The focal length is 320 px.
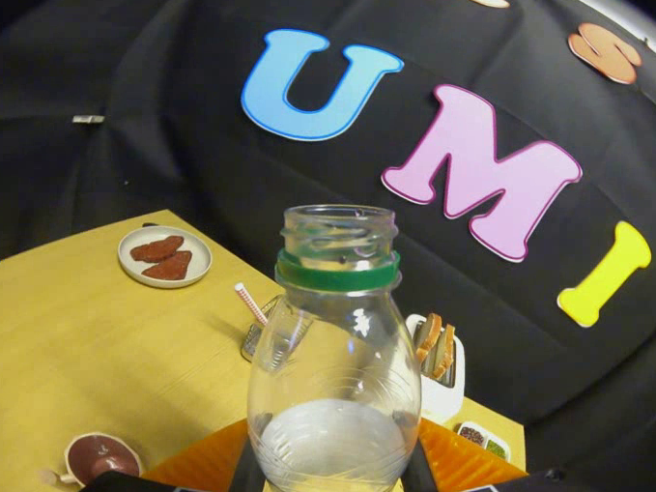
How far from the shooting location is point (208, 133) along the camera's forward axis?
0.701 m

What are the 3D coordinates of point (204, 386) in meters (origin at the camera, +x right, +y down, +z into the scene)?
(-0.186, 0.230, 0.398)

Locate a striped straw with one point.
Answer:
(250, 303)

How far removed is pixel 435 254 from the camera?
620mm

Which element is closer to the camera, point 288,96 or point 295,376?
point 295,376

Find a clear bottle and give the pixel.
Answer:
(332,384)

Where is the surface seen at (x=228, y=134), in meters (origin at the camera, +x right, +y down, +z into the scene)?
(-0.232, -0.308, 0.685)

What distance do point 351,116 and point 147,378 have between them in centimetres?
63.9

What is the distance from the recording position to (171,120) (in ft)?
2.379

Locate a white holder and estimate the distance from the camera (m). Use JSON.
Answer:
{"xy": [441, 364], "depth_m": 0.384}

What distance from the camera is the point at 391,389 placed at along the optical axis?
8.4 cm

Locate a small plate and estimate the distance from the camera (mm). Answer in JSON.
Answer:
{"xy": [164, 256], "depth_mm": 602}

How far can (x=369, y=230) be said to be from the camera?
0.271ft

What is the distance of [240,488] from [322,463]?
3.0 centimetres

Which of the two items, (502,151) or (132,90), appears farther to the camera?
(132,90)

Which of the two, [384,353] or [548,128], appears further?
[548,128]

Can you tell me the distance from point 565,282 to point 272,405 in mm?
702

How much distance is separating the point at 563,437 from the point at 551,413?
0.107 meters

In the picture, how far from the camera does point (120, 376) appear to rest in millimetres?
346

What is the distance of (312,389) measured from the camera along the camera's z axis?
0.082 m

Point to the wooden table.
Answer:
(47, 356)

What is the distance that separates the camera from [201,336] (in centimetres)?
48.9
